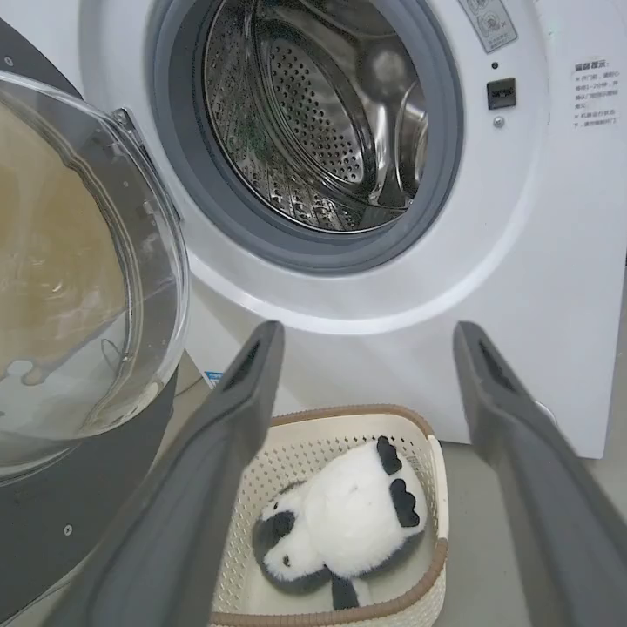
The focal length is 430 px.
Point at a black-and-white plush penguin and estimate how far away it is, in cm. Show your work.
Location: (340, 523)
Edges: (269, 579), (422, 489)
Span in pixels = sqrt((422 - 269)**2 + (579 - 489)**2) = 178 px
Physical span ~ 20.7 cm
Distance = focal length * physical span / span in pixels = 430 * 20.7 / 178 = 50.0 cm
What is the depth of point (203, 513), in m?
0.07
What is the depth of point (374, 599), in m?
0.48
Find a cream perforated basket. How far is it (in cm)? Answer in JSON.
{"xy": [313, 436], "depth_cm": 57.7}
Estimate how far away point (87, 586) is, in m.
0.05
